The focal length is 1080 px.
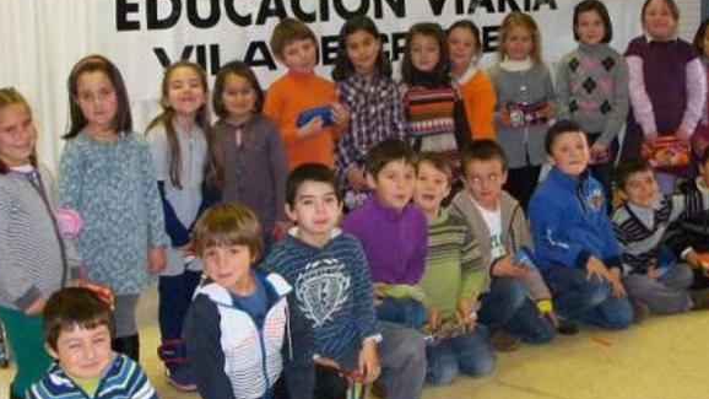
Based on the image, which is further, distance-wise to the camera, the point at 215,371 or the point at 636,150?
the point at 636,150

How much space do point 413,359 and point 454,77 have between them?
6.70ft

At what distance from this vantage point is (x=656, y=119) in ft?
19.5

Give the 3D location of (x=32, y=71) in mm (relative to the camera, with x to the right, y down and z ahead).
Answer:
(-1399, -554, 4717)

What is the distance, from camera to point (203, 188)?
4.31 m

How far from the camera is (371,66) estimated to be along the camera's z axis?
196 inches

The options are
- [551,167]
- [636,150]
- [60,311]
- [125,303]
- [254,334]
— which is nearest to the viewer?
[60,311]

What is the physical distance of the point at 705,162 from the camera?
5.47 meters

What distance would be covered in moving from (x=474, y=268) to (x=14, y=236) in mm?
1872

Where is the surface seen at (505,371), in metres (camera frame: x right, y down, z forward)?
(0.63, 0.71, 4.51)

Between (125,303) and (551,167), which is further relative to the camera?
(551,167)

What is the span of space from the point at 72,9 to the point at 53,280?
1.68m

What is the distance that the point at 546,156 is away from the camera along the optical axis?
571 cm

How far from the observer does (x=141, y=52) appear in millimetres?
4721

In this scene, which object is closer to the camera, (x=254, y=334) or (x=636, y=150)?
(x=254, y=334)

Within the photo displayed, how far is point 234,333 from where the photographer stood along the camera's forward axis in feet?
10.7

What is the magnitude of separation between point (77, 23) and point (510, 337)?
7.69ft

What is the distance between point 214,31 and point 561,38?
8.12ft

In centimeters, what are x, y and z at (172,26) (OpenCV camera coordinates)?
(-81, -77, 481)

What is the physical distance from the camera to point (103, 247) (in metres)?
3.81

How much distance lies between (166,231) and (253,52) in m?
1.20

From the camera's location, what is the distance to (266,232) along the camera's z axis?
4.47 m

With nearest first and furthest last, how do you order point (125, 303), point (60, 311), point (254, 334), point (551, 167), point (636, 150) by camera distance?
point (60, 311) → point (254, 334) → point (125, 303) → point (551, 167) → point (636, 150)
